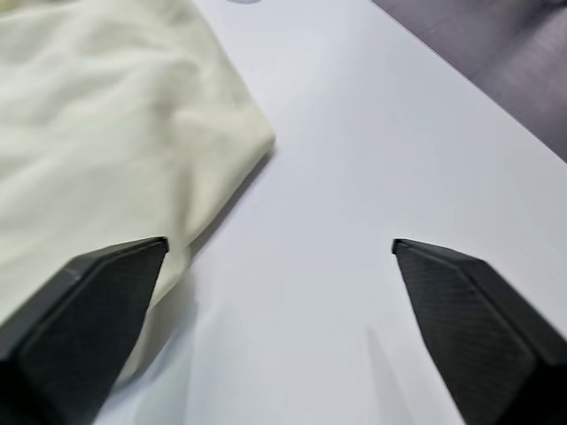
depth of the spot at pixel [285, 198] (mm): 156
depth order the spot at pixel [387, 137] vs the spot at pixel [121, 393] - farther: spot at pixel [387, 137]
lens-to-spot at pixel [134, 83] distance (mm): 158
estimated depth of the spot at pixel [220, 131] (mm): 163
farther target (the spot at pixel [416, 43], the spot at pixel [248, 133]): spot at pixel [416, 43]
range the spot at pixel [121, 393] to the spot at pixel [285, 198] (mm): 114
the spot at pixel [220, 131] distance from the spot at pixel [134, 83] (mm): 56
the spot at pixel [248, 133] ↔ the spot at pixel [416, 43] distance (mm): 250
